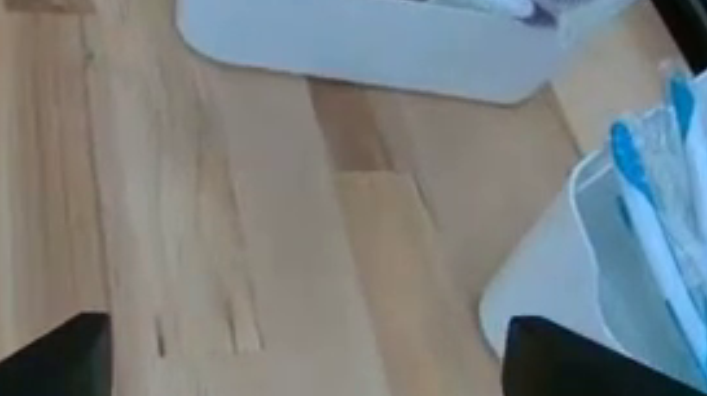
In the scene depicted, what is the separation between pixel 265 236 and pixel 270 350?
48 mm

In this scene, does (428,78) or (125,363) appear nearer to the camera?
(125,363)

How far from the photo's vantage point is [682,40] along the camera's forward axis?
19.40 inches

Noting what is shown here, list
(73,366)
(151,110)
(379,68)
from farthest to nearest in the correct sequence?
(379,68)
(151,110)
(73,366)

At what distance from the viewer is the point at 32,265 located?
28.8 centimetres

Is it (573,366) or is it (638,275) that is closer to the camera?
(573,366)

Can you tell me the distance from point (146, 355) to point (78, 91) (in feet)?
0.391

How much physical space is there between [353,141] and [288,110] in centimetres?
3.2

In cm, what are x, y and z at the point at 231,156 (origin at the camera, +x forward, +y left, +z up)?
(34.6, 5.1, 1.7)

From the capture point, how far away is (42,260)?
0.291 metres

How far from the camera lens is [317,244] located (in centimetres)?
33.7

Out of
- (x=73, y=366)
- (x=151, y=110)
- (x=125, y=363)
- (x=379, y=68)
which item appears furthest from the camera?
(x=379, y=68)

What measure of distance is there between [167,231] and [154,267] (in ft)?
0.055

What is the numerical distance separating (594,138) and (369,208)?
5.36 inches

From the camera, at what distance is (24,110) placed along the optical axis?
323mm

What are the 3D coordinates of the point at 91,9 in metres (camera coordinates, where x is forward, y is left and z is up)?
(0.363, 0.117, 0.084)

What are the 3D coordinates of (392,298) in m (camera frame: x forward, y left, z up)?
(0.336, -0.014, -0.040)

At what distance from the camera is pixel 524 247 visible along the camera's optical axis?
1.061ft

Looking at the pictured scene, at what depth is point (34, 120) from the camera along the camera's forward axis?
0.321 m

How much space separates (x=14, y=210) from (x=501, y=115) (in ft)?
0.760

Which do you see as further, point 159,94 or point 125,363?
point 159,94

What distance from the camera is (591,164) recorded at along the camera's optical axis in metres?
0.289

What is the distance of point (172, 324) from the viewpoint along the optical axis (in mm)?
295
